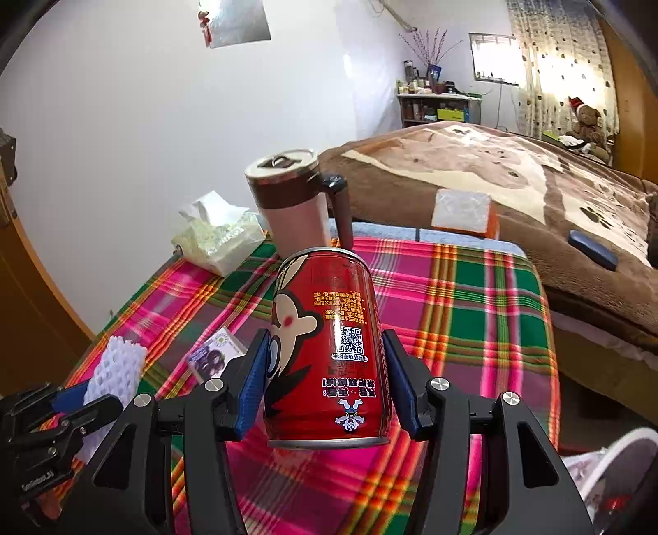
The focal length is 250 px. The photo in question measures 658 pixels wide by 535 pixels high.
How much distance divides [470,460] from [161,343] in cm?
33.4

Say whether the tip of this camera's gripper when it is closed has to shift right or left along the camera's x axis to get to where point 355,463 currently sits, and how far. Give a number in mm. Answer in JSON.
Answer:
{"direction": "right", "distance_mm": 22}

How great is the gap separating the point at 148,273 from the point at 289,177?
1.20m

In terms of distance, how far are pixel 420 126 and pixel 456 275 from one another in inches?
47.58

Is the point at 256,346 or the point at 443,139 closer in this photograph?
the point at 256,346

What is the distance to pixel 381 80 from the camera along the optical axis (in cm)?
163.4

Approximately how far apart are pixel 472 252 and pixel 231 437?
0.30 metres

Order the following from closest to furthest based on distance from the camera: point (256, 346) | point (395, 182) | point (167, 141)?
point (256, 346)
point (395, 182)
point (167, 141)

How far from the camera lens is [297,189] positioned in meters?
0.25

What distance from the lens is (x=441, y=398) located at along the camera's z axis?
6.8 cm

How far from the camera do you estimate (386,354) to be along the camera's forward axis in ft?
0.33

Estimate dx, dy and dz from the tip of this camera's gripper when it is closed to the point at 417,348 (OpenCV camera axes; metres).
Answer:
(0.082, 0.028, 0.075)

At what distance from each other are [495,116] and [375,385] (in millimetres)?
2631

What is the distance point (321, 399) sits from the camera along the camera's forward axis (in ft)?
0.26

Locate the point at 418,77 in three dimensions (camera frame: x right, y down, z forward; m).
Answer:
(0.929, -1.905, 1.786)

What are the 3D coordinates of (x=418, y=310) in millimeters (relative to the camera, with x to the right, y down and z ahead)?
(95, 36, 236)

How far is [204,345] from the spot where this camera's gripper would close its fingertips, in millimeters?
129

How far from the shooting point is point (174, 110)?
2.787 feet

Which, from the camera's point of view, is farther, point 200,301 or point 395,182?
point 395,182

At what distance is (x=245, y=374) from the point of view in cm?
8.3

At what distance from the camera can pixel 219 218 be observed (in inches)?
14.03

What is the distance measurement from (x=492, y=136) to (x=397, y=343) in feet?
4.88

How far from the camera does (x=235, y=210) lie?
1.254 ft

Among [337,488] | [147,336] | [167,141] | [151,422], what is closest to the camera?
[151,422]

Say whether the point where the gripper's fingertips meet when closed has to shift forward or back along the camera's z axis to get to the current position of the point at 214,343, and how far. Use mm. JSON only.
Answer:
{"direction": "forward", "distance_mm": 71}

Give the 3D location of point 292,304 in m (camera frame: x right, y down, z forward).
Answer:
(-0.012, 0.012, 0.103)
